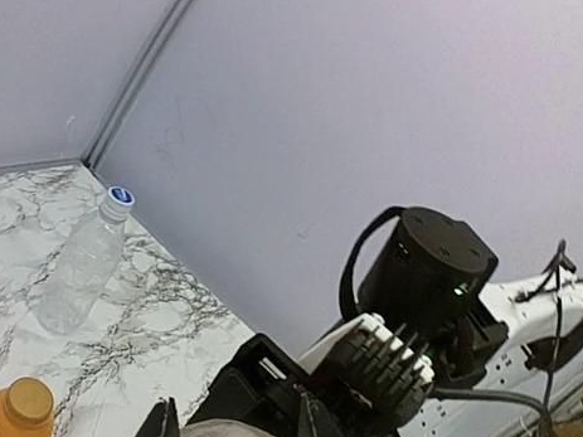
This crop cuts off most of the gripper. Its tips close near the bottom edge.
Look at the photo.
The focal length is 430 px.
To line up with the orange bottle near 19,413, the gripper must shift left.
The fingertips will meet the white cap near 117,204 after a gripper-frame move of 4.8 in to the left, 3.6 in down and 12.6 in forward.
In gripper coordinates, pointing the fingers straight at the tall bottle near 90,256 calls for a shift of 6.2 in to the left and 5.8 in down.
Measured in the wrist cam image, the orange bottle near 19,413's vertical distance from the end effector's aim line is 7.0 in down.
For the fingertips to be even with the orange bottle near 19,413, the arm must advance 4.6 in.
